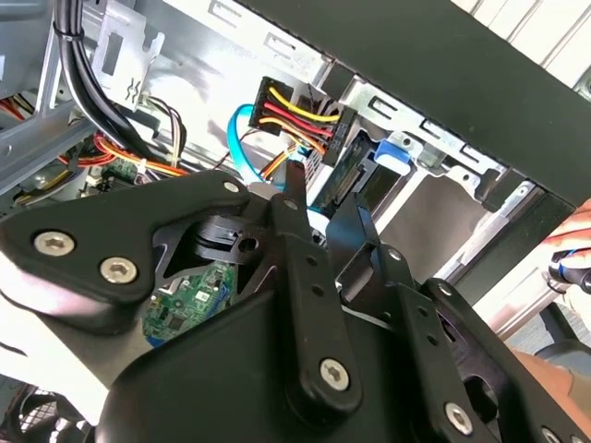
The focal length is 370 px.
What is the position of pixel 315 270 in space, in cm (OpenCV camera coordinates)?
(0.5, 1.2, 8.9)

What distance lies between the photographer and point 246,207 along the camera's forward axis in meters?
0.110

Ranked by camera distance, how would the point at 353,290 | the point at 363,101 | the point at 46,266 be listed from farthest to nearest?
the point at 363,101 → the point at 353,290 → the point at 46,266

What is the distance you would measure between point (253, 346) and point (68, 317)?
0.110ft

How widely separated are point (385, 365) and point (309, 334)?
23mm

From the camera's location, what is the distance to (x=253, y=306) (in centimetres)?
7.9

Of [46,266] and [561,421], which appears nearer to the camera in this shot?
[46,266]

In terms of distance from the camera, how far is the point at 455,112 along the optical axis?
14.2cm

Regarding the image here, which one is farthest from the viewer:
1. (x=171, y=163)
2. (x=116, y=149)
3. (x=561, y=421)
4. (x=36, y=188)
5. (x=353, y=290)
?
(x=36, y=188)

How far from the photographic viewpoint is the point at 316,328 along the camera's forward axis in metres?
0.072

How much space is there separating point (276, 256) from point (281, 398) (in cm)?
3.9

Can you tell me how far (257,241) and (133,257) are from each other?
0.044m

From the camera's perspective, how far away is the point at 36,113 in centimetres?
19.7

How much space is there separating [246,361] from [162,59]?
0.290m

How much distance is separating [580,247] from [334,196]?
11.77 inches

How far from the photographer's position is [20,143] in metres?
0.196

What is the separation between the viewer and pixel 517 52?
13.2 cm

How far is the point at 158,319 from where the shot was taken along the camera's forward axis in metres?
0.418

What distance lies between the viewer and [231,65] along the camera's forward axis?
0.961ft

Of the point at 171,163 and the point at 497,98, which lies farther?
the point at 171,163

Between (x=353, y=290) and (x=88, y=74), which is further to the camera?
(x=88, y=74)

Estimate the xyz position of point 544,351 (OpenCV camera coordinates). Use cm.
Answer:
(43.6, 23.0, 63.0)

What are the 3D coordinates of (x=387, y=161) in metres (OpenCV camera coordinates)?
(0.042, -0.026, 0.165)
